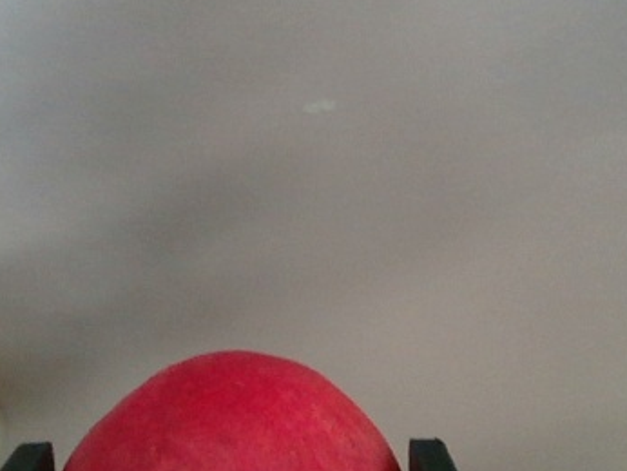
Input: Depth reading at the point at (225, 154)?
Output: around 36.4 centimetres
Input: Depth reading at the point at (276, 326)?
Output: around 42.7 centimetres
Input: Depth reading at the point at (580, 169)?
Output: around 36.2 centimetres
Input: Depth reading at the point at (531, 180)?
Output: around 36.7 centimetres
Input: Depth reading at the point at (582, 125)?
Output: around 34.9 centimetres
Input: Depth reading at the point at (202, 321)?
Output: around 42.6 centimetres
Input: How far away does the point at (198, 189) sit from the point where this was shot?
Output: around 37.7 centimetres
